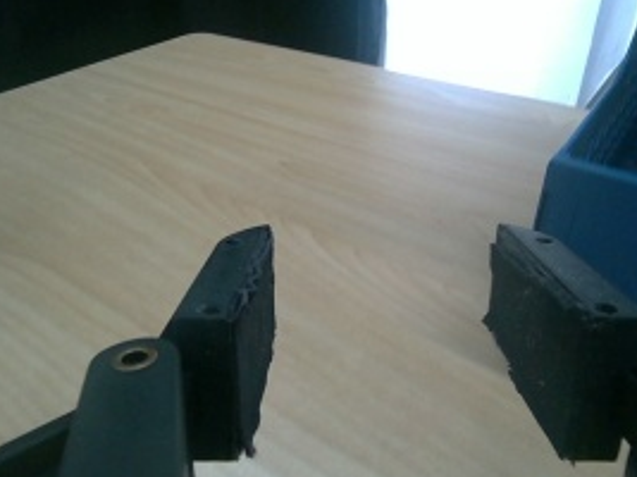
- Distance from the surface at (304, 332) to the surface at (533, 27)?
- 1695 mm
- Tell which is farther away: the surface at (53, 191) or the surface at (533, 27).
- the surface at (533, 27)
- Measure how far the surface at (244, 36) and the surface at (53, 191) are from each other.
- 1352 mm
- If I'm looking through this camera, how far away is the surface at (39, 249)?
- 300 mm
